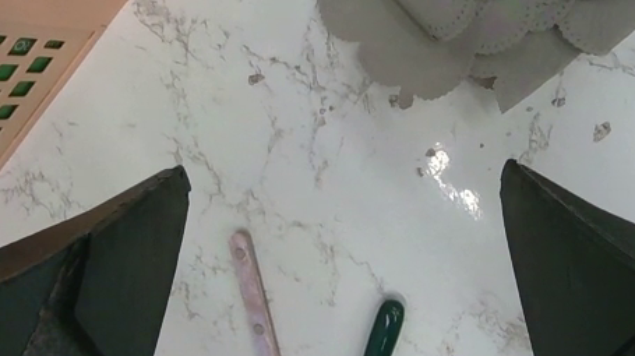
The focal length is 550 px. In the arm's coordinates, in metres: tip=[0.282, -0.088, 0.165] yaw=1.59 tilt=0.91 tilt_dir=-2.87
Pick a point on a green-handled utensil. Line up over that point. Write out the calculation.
Green-handled utensil: pixel (388, 321)
Spot straight below the gripper: (434, 143)
Gap right in the image ≈ -0.024 m
Gap up in the image ≈ -0.098 m
Image right, in the arm's axes = (cos(yaw), sin(yaw)) = (cos(1.59), sin(1.59)) = (-0.019, 1.000)
Image up, in the arm's axes = (-sin(yaw), cos(yaw)) = (-1.000, -0.019)
Move = gap right * image right + gap up * image up = -0.024 * (-0.019, 1.000) + (-0.098) * (-1.000, -0.019) = (0.098, -0.022) m
Target = tip + move = (0.282, -0.088) + (0.098, -0.022) = (0.380, -0.110) m
Distance to move = sqrt(0.098^2 + (-0.022)^2) = 0.100 m
Lined up before the move (within 0.02 m)? 0.100 >= 0.02, so no
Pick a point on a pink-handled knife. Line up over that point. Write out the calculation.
Pink-handled knife: pixel (243, 265)
Spot straight below the gripper: (434, 143)
Gap right in the image ≈ -0.111 m
Gap up in the image ≈ -0.074 m
Image right, in the arm's axes = (cos(yaw), sin(yaw)) = (cos(1.59), sin(1.59)) = (-0.019, 1.000)
Image up, in the arm's axes = (-sin(yaw), cos(yaw)) = (-1.000, -0.019)
Move = gap right * image right + gap up * image up = -0.111 * (-0.019, 1.000) + (-0.074) * (-1.000, -0.019) = (0.076, -0.110) m
Target = tip + move = (0.282, -0.088) + (0.076, -0.110) = (0.358, -0.198) m
Distance to move = sqrt(0.076^2 + (-0.110)^2) = 0.134 m
Lined up before the move (within 0.02 m)? 0.134 >= 0.02, so no
